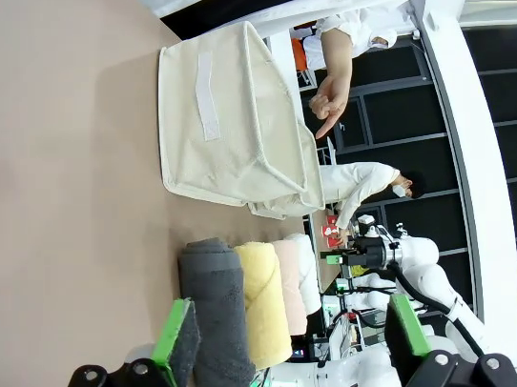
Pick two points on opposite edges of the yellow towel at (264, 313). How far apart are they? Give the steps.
True size: about 21.5 cm
Edge pixels: (255, 242), (272, 365)
Size in pixels = sqrt((272 - 255)^2 + (365 - 242)^2) = 124 px
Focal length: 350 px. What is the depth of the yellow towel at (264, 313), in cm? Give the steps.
Distance = focal length * true size / size in pixels = 350 * 21.5 / 124 = 60.7 cm
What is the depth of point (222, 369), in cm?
37.8
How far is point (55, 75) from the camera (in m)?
0.253
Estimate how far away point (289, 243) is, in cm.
74.7
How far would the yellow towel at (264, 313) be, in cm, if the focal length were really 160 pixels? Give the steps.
Distance = focal length * true size / size in pixels = 160 * 21.5 / 124 = 27.7 cm
